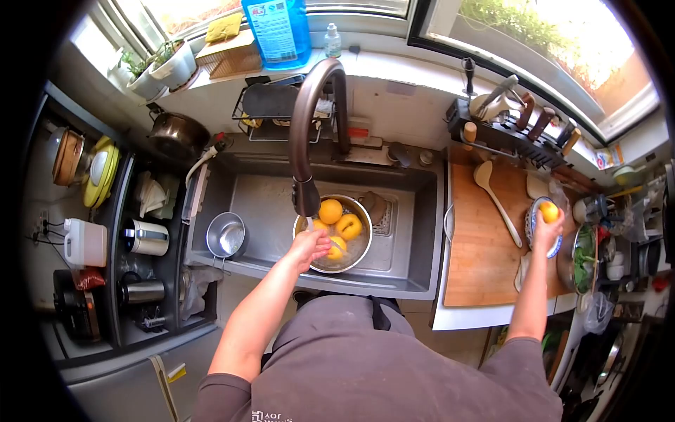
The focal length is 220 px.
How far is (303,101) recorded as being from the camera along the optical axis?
22.9cm

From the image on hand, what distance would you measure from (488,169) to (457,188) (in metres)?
0.12

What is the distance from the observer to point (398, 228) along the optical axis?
0.78 metres

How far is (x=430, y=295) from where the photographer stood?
0.55m

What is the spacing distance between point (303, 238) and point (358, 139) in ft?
1.03

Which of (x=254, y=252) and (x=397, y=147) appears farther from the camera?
(x=254, y=252)

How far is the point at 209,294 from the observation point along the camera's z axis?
1179 mm

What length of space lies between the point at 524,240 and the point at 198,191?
3.556 feet

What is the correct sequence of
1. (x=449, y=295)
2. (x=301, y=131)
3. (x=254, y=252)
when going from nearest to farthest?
(x=301, y=131)
(x=449, y=295)
(x=254, y=252)

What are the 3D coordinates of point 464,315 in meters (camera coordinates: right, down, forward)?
(0.331, 0.291, 0.517)

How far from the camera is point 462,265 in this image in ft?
1.75

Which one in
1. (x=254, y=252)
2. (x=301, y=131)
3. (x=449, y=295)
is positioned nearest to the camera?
(x=301, y=131)

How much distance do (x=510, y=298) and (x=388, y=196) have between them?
0.58 metres

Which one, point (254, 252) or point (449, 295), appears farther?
point (254, 252)

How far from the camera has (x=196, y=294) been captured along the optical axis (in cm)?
98.5

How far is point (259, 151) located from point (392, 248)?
0.57 m

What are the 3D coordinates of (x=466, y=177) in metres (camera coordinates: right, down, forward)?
(0.340, -0.111, 0.565)

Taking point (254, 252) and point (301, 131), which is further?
point (254, 252)

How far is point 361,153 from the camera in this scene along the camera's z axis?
0.62m

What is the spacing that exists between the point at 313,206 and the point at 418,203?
51.5 cm

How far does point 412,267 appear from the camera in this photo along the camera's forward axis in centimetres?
72.3

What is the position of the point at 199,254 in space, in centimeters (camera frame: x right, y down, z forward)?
(-49.7, 12.6, 57.7)

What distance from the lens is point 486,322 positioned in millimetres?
511
